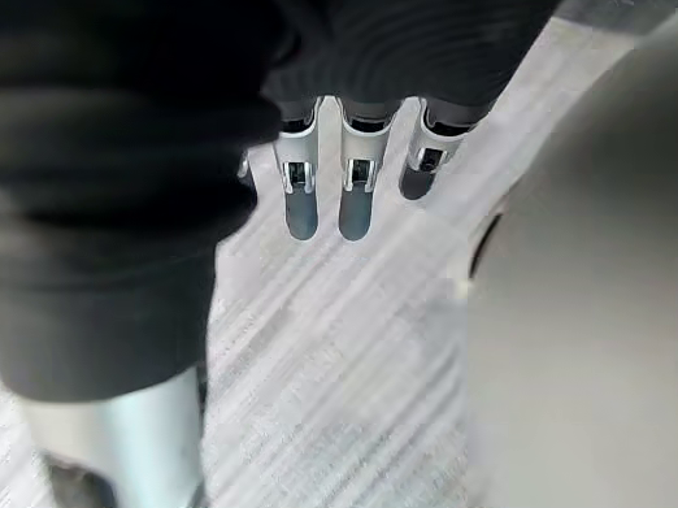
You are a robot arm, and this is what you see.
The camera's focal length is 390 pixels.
closer to camera: the spot at (405, 322) or the spot at (592, 412)? The spot at (592, 412).
how far is the spot at (344, 404) from the spot at (596, 202) in real life
Answer in cm. 53.9 centimeters.
depth from camera for the spot at (344, 404)
Answer in cm. 59.1 centimeters.
Does the camera see the spot at (95, 257) at a greater distance than the spot at (596, 202)? No.
Could you estimate how far the spot at (214, 125) is from the camera (cm)? 5.0 centimeters.
I want to know how far the spot at (485, 216) is from the camera. Answer in cm. 60.1 centimeters.
